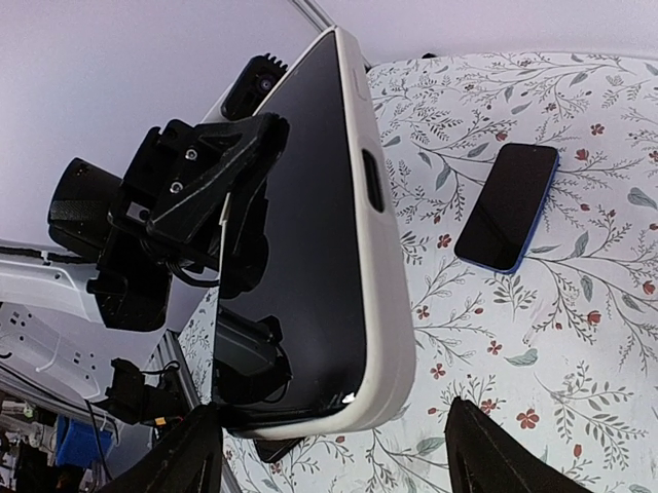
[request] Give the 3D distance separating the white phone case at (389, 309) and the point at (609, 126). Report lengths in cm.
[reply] 37.3
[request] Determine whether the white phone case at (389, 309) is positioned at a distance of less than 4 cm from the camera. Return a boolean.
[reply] false
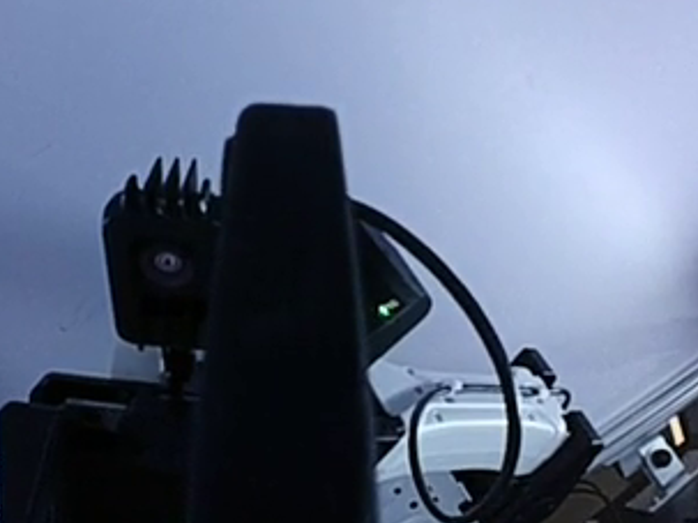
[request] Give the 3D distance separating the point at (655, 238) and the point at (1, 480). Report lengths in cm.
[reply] 75.2
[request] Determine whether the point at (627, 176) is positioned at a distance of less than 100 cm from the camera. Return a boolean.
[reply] true
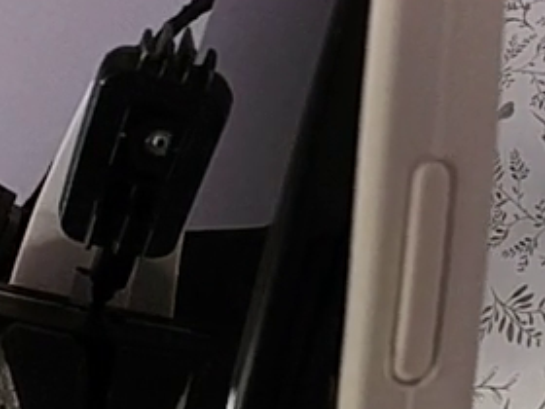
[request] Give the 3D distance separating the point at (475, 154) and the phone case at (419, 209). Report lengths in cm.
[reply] 0.6
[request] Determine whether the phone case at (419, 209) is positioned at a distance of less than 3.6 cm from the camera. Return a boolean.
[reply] false
